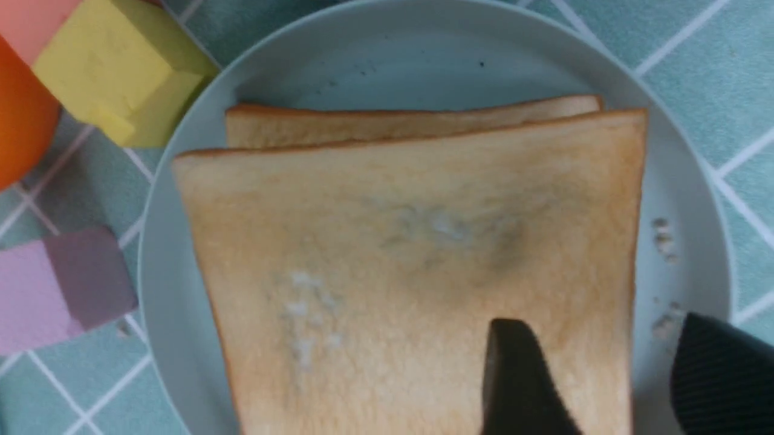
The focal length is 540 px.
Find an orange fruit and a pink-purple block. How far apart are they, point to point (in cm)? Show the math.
Orange fruit: pixel (18, 121), depth: about 17.5 cm
Pink-purple block: pixel (60, 290), depth: about 17.4 cm
Difference across the image: about 5.6 cm
Depth difference = 17.5 - 17.4 = 0.1 cm
Straight-line distance = sqrt(difference across the image^2 + depth difference^2) = sqrt(5.6^2 + 0.1^2) = 5.6 cm
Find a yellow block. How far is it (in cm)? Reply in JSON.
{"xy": [121, 65], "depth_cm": 14.9}
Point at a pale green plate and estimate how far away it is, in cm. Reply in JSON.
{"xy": [423, 60], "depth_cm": 17.5}
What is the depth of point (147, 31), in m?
0.154
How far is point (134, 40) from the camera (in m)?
0.147
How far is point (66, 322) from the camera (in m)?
0.176
